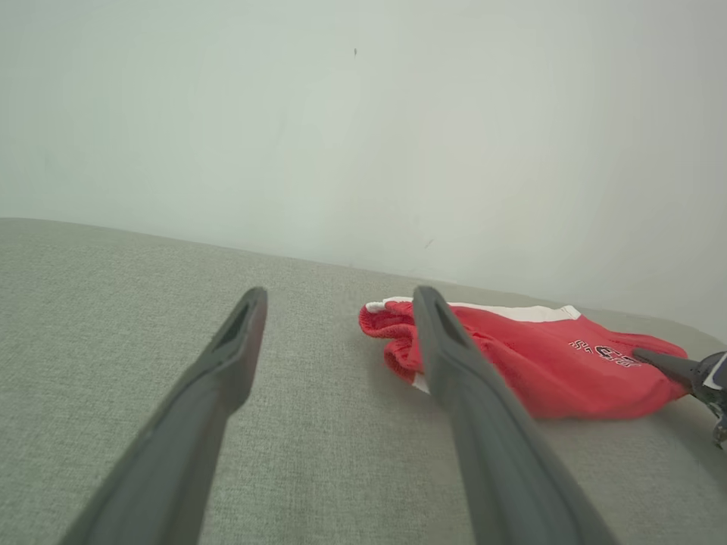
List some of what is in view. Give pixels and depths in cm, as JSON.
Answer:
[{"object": "pale wall", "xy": [304, 113], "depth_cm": 52.3}]

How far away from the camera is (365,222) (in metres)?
0.60

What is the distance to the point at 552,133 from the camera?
22.90 inches

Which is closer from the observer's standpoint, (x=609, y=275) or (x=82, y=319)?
(x=82, y=319)

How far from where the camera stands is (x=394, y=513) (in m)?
0.20

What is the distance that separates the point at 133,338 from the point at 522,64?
1.936 ft

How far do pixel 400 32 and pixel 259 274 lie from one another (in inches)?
14.78

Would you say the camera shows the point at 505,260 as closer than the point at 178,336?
No

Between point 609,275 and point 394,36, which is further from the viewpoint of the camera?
point 609,275

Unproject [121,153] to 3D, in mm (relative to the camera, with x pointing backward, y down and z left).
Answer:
(-512, -176, 355)

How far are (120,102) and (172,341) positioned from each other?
415mm

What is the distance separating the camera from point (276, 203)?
22.57 inches

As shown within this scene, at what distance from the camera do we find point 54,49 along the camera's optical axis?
1.464ft

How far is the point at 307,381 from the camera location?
25.8cm

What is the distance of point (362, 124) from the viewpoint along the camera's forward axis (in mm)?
539

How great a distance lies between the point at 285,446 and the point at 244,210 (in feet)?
1.43

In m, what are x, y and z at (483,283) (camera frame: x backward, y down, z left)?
(-0.684, 0.020, -0.218)

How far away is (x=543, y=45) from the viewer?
0.53 meters
